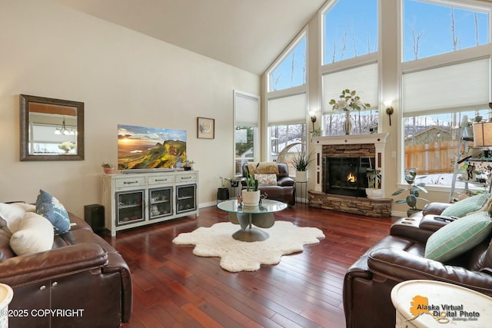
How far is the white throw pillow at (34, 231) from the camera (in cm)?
151.7
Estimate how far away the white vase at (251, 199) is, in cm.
353.1
